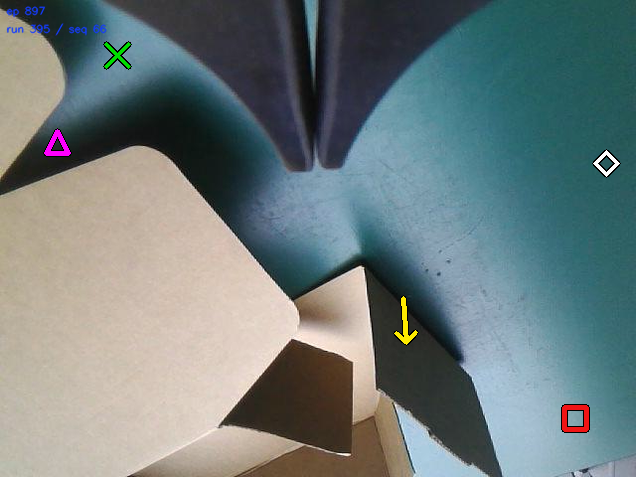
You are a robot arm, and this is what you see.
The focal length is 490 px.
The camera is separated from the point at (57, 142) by 27.7 cm.
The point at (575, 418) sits 54.1 cm from the camera.
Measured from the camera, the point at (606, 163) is 31.2 cm away.
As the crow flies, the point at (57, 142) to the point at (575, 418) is 55.3 cm.
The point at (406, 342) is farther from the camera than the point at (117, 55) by 11.7 cm.
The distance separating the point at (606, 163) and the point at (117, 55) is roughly 29.0 cm.
